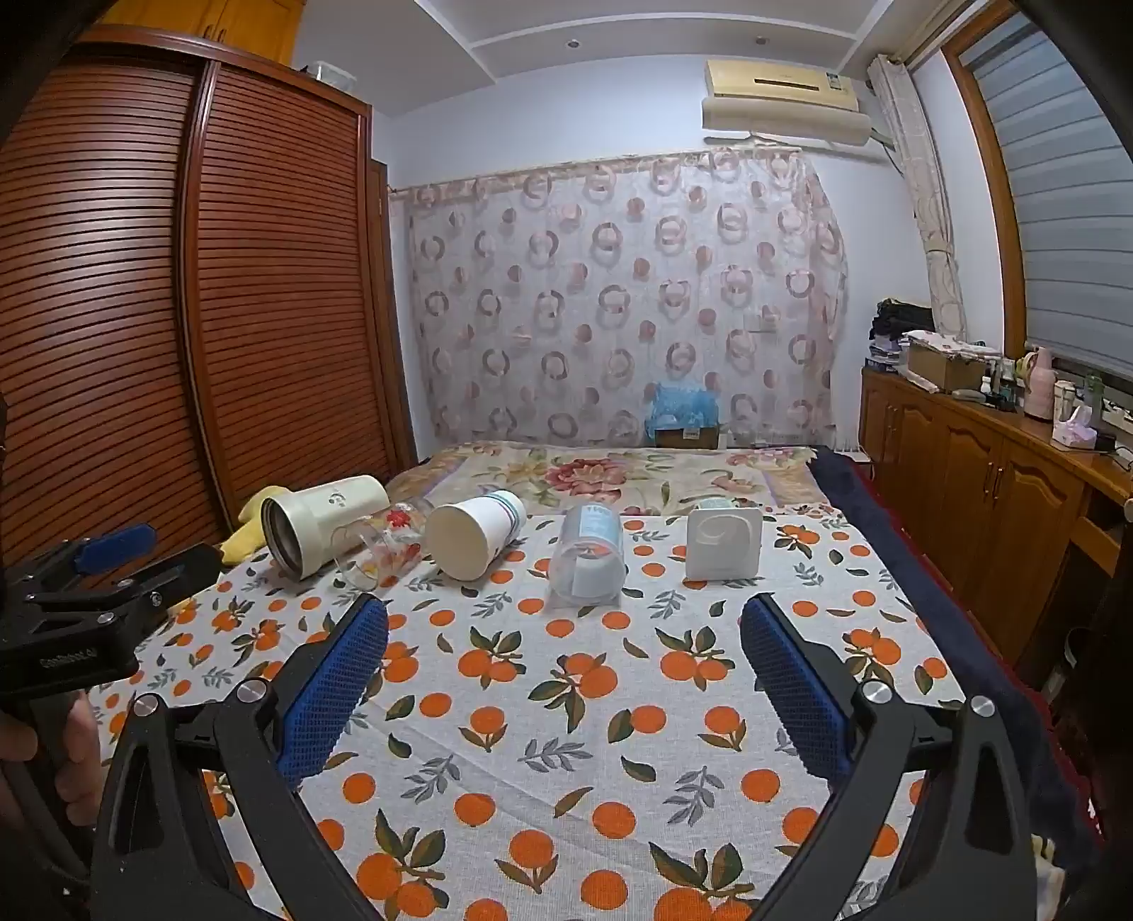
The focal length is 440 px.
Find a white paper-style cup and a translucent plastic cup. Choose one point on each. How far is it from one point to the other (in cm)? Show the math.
White paper-style cup: pixel (475, 535), depth ≈ 36.1 cm
Translucent plastic cup: pixel (588, 560), depth ≈ 32.2 cm
Offset in the image plane ≈ 9.4 cm
Depth offset = 36.1 - 32.2 = 3.9 cm
Total distance = √(offset in the image plane² + depth offset²) = √(9.4² + 3.9²) = 10.2 cm
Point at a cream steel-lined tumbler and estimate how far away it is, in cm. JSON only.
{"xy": [319, 521], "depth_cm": 38.2}
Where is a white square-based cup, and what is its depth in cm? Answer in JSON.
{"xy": [723, 543], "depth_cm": 33.8}
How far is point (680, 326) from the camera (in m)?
2.033
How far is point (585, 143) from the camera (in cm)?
177.5
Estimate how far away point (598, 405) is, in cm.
225.2
